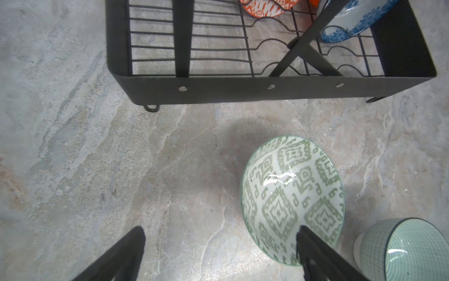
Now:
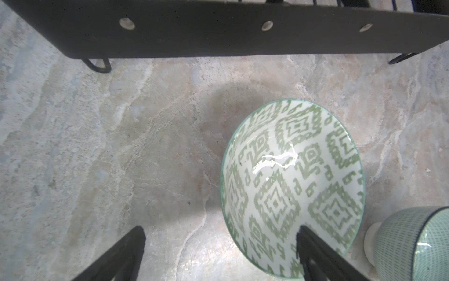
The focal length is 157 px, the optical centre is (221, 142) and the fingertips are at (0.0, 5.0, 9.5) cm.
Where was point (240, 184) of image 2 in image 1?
[251, 196]
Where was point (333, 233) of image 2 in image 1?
[322, 234]
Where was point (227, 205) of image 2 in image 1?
[244, 210]
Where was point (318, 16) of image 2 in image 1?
[307, 81]
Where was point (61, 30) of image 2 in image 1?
[141, 92]
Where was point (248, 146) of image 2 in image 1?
[257, 167]
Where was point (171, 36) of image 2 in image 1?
[207, 93]
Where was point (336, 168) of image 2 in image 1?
[323, 185]
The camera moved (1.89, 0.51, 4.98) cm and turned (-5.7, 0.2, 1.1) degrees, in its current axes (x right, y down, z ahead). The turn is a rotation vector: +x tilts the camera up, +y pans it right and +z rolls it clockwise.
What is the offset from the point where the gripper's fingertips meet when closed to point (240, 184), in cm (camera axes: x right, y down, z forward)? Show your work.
In image 1: (251, 196)
Lens distortion: small
Without the rotation = (251, 196) rotated by (5.7, -0.2, -1.1) degrees = (250, 178)
Shift in x = 250 - 240 = 10 px
Pixels from centre = 250 - 221 = 29 px
Depth = (focal length · move right - pixels from centre · move ahead) / shift = (157 · 1.89 - 29 · 4.98) / 10 = (296.73 - 144.42) / 10 = 152.31 / 10 = 15.2 cm
Right of the camera ≈ 1.9 cm
Down from the camera ≈ 3.8 cm
Offset = (right, down, depth) - fingertips = (1.9, 3.8, 15.2) - (0.0, 5.0, 9.5) = (1.9, -1.2, 5.7) cm
Is that point where the fingertips would close? no
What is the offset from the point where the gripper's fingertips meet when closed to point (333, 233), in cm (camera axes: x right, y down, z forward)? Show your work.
In image 1: (322, 234)
Lens distortion: small, but non-square pixels can throw off triangulation
Depth ≈ 12.5 cm
Right of the camera ≈ 9.0 cm
Down from the camera ≈ 6.7 cm
Offset = (right, down, depth) - fingertips = (9.0, 6.7, 12.5) - (0.0, 5.0, 9.5) = (9.0, 1.7, 3.0) cm
Is that point where the fingertips would close? no
